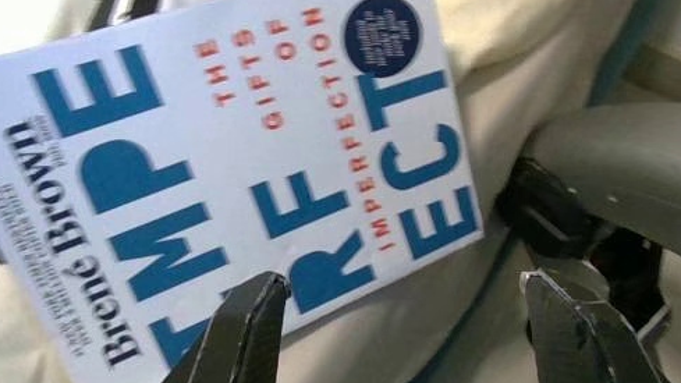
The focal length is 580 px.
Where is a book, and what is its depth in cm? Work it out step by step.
Location: (156, 160)
Endpoints: (0, 251), (460, 122)
Size in the image = √((460 - 0)² + (251 - 122)²) = 478 px
True size ≈ 19.0 cm
Distance = focal length × true size / size in the image = 580 × 19.0 / 478 = 23.1 cm
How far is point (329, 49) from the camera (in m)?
0.233
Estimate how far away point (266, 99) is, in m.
0.229
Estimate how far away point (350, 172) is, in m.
0.247
